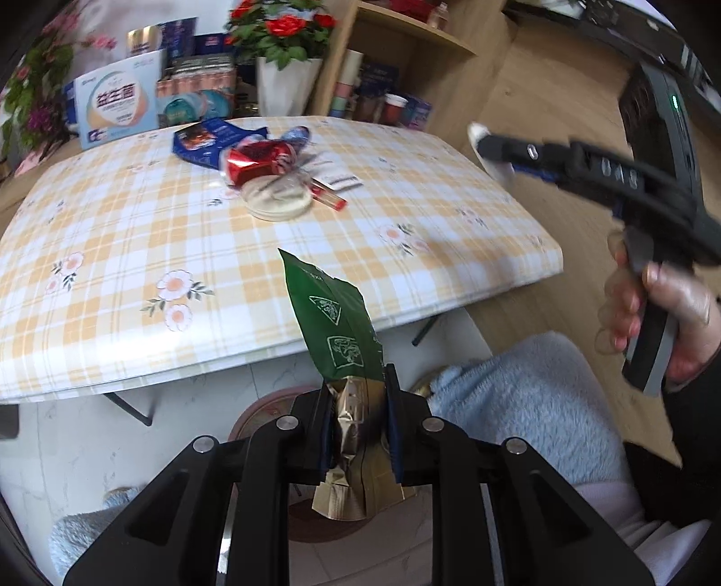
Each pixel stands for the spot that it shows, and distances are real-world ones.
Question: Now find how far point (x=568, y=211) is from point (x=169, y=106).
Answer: That's roughly 106.5 cm.

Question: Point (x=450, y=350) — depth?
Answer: Depth: 89.0 cm.

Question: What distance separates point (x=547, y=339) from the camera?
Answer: It's about 34.6 cm away.

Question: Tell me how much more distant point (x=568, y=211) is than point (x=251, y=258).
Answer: Something like 30.3 cm.

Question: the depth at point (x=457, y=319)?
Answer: Approximately 98.5 cm.

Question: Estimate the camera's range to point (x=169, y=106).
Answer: Depth: 42.0 cm.

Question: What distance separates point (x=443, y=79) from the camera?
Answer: Looks like 69.0 cm.

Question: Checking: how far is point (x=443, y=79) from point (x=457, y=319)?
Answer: That's roughly 87.8 cm.

